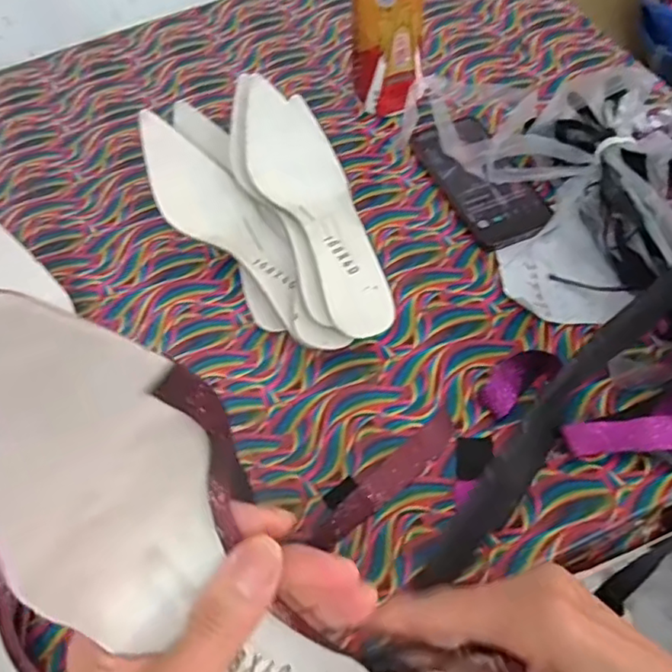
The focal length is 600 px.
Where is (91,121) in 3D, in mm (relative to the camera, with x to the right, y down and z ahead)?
(-278, -244, 681)

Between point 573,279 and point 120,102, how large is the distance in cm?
54.1

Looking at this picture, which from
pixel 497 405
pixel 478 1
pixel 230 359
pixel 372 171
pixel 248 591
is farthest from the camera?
pixel 478 1

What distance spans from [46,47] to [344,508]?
2.303 feet

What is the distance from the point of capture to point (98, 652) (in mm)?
207

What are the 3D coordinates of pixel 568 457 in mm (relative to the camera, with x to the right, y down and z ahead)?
(169, 88, 436)

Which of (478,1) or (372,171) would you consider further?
(478,1)

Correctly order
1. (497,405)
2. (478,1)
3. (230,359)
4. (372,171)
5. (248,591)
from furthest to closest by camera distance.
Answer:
1. (478,1)
2. (372,171)
3. (230,359)
4. (497,405)
5. (248,591)

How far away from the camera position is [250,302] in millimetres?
511

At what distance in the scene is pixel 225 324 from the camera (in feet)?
1.703

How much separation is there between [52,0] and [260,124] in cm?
42.4

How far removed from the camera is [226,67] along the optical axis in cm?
72.5

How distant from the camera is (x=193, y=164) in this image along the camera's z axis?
540mm

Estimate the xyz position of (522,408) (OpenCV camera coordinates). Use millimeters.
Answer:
(141, 54, 453)

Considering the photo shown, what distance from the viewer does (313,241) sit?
19.97 inches

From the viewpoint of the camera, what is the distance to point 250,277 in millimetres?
510

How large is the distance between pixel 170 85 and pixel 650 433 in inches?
24.58

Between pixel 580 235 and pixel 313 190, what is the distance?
0.789 feet

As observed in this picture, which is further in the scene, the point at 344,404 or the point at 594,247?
the point at 594,247

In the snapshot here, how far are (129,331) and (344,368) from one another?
0.190m

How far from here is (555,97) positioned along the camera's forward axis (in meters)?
0.566

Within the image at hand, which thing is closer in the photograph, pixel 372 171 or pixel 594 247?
pixel 594 247

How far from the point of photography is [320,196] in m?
0.533
